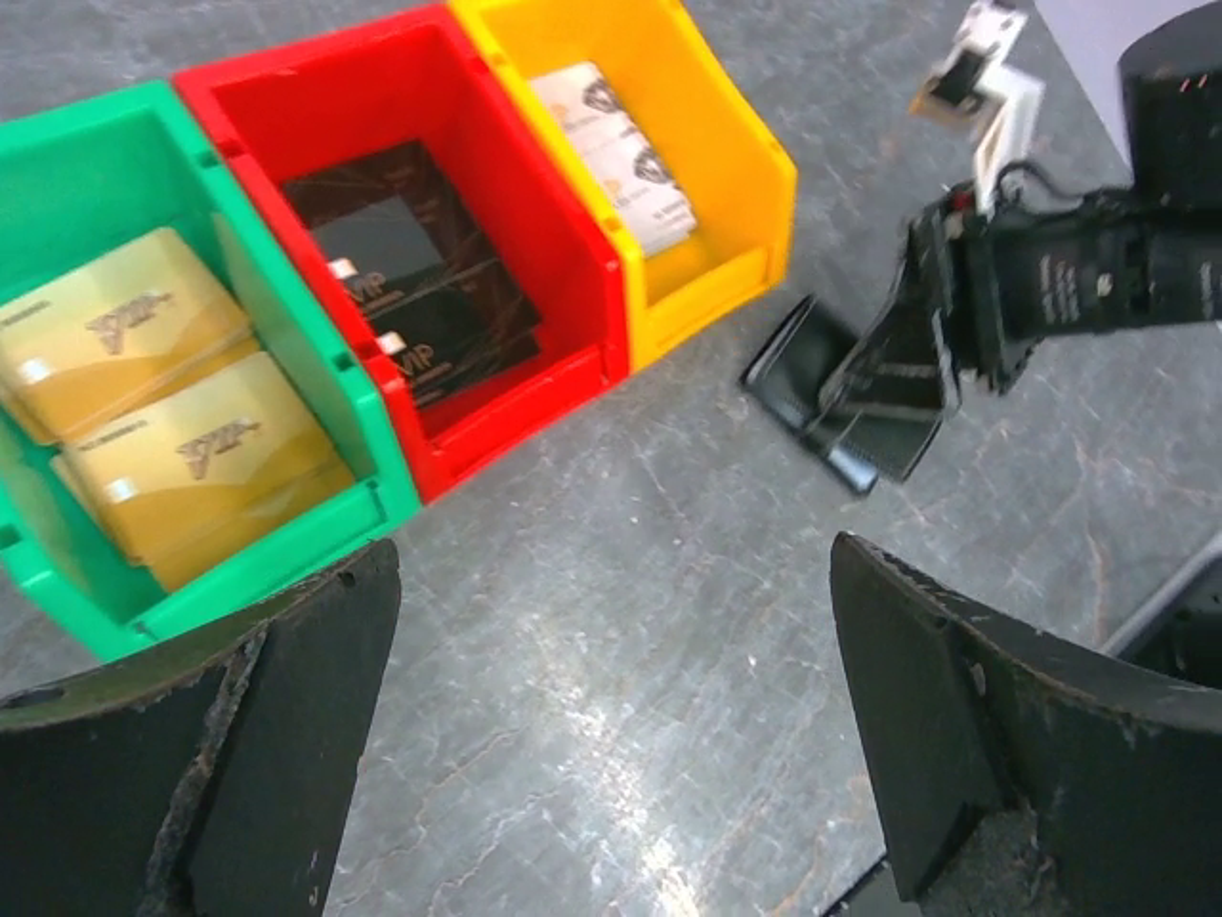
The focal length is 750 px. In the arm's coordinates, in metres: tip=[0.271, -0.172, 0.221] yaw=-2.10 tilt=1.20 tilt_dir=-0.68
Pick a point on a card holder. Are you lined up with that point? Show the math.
Card holder: at (810, 350)
Going straight down, the gripper lands at: (450, 635)
Gap right in the picture ≈ 0.196 m
Gap up in the picture ≈ 0.167 m
Picture right, in the arm's axes = (cos(yaw), sin(yaw)) = (cos(-2.10), sin(-2.10)) = (-0.505, -0.863)
Picture up, in the arm's axes = (-sin(yaw), cos(yaw)) = (0.863, -0.505)
Move = gap right · picture right + gap up · picture up = 0.196 · (-0.505, -0.863) + 0.167 · (0.863, -0.505) = (0.045, -0.253) m
New position = tip + move = (0.271, -0.172) + (0.045, -0.253) = (0.316, -0.425) m
Distance to move = √(0.045² + (-0.253)²) = 0.257 m
Lined up (within 0.02 m)? 0.257 ≥ 0.02, so no
